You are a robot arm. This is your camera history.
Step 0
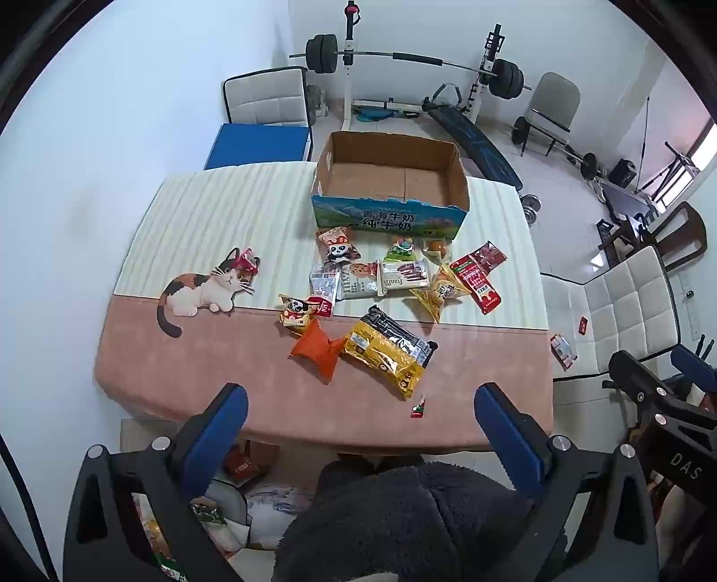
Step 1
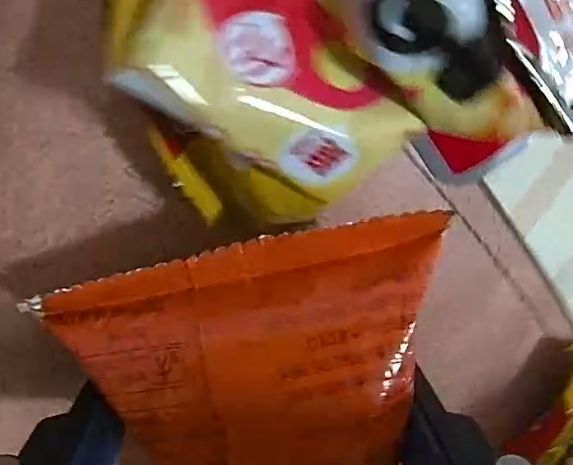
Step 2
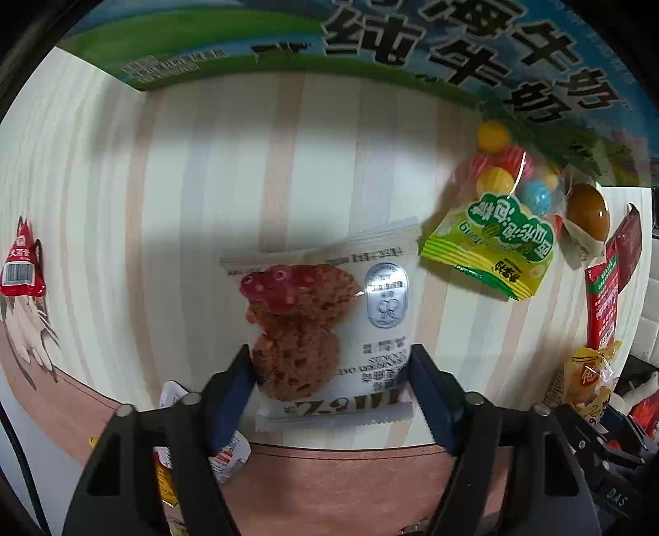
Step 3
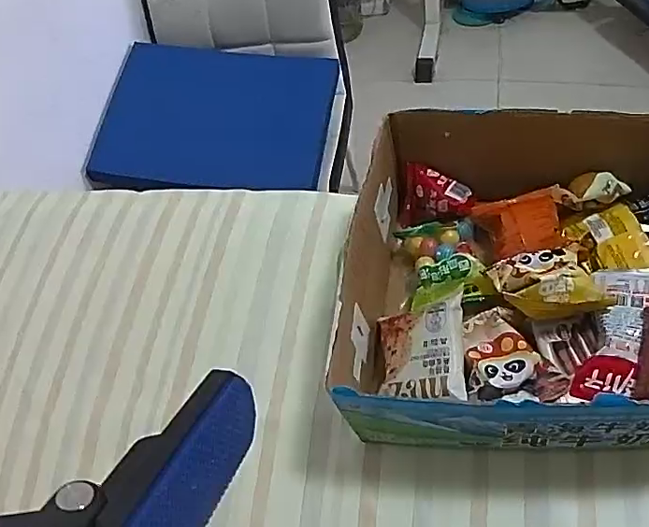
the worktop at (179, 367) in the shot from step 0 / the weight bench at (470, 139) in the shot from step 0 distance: 2.07 m
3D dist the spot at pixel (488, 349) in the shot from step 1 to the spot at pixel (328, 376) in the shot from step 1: 0.12 m
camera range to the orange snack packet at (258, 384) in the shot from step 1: 0.10 m
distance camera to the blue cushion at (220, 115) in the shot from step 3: 0.96 m
